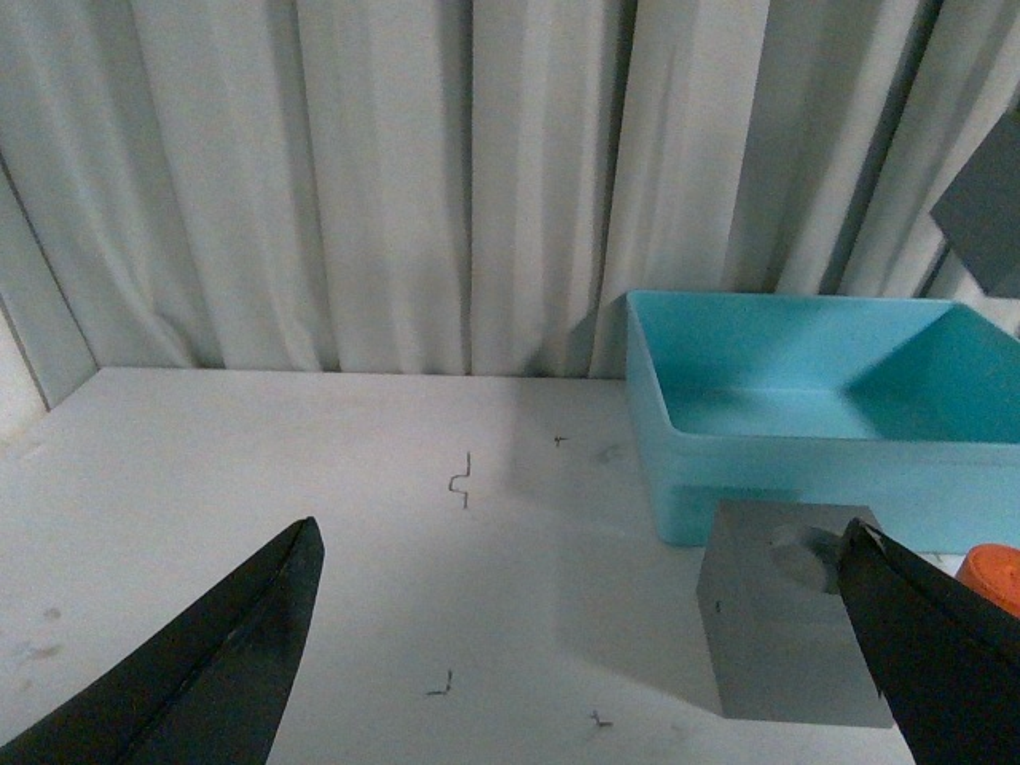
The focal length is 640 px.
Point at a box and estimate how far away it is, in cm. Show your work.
Position in the image: (788, 660)
Opposite edges: (795, 504), (795, 721)
Size in pixels = 721 - 504 = 217 px
True size ≈ 11.8 cm
Depth = focal length · true size / size in pixels = 640 · 11.8 / 217 = 34.8 cm
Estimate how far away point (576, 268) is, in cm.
58.3
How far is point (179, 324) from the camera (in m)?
0.653
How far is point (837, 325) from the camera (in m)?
0.601
